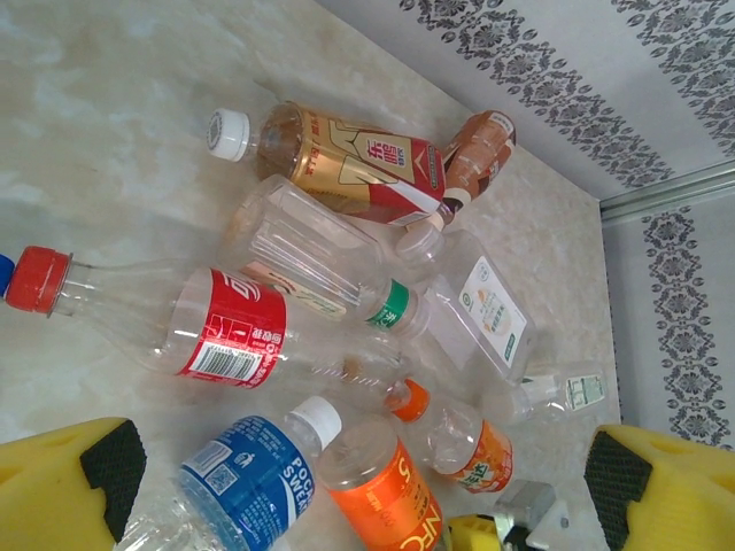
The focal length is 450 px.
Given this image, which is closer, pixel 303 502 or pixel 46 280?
pixel 46 280

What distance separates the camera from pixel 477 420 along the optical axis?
0.371 meters

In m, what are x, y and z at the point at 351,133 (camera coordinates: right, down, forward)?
(-0.005, -0.101, 0.312)

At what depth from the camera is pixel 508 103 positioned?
55.3 centimetres

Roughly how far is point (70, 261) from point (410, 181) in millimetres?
227

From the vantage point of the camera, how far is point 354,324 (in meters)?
0.324

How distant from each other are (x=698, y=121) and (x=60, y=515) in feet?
2.400

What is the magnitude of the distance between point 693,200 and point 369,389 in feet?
2.166

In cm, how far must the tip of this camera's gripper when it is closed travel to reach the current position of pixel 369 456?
20.0

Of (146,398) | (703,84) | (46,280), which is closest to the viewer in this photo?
(46,280)

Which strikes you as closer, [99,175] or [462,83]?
[99,175]

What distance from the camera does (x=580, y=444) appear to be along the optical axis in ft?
1.830

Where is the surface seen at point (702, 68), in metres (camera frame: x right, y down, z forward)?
(0.373, -0.230, 0.487)

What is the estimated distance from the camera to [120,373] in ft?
0.823

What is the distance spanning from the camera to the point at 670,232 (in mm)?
715

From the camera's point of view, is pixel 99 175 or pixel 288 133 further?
pixel 288 133

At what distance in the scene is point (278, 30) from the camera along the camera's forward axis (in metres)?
0.372

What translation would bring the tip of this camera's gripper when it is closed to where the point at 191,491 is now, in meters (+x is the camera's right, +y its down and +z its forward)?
(-0.088, 0.076, 0.138)

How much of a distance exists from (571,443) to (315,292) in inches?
16.56

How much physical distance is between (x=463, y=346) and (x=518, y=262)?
18.6 centimetres

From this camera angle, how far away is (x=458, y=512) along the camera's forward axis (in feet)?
1.304

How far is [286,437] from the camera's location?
24.9 cm

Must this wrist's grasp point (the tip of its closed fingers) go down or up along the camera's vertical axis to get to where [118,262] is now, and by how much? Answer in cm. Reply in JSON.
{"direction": "up", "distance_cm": 4.4}

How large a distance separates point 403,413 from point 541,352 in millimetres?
262

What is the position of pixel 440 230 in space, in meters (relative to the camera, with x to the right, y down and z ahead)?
(0.071, -0.043, 0.398)

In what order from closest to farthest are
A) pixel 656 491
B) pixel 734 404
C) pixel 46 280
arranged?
pixel 656 491 < pixel 46 280 < pixel 734 404

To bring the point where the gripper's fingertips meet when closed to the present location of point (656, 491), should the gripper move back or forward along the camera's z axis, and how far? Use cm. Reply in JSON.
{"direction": "back", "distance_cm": 2.0}
